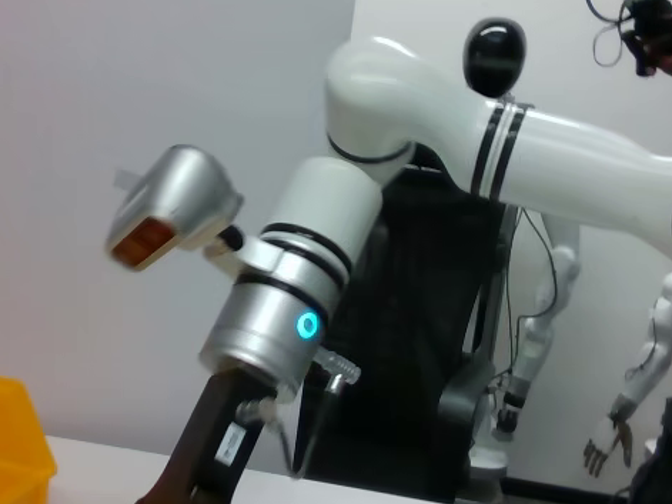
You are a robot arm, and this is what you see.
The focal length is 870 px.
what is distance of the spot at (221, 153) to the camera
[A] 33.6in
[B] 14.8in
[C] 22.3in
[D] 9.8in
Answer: [A] 33.6in
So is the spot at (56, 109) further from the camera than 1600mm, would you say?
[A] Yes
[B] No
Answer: [B] No
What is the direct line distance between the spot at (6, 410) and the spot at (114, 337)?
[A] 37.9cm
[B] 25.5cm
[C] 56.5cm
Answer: [B] 25.5cm
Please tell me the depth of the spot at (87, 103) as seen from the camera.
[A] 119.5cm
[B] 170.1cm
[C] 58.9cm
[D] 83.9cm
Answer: [D] 83.9cm
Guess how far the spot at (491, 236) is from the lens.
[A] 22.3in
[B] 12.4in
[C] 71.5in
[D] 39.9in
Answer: [C] 71.5in
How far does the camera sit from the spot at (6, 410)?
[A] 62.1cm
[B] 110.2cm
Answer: [A] 62.1cm
